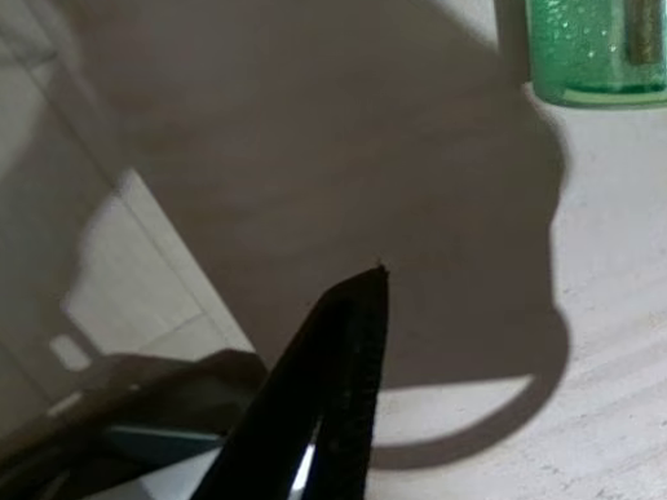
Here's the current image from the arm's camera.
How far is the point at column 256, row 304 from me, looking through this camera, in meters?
About 0.202 m.

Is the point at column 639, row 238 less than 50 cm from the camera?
Yes.

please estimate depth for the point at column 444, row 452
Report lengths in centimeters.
About 21.2 cm.

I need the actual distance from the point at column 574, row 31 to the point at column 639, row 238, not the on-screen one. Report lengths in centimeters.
About 6.4 cm.

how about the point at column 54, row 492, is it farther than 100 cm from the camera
No.

